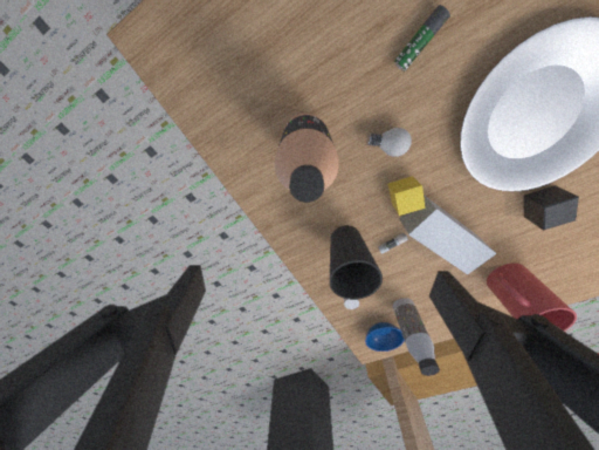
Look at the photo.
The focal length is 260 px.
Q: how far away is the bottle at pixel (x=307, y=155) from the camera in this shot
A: 23.1 cm
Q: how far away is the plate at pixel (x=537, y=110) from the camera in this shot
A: 33.8 cm
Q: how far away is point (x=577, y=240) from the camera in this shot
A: 44.8 cm
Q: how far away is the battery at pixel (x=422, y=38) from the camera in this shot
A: 28.9 cm
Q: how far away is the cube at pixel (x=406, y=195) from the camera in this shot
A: 36.8 cm
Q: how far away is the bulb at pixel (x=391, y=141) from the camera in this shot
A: 33.4 cm
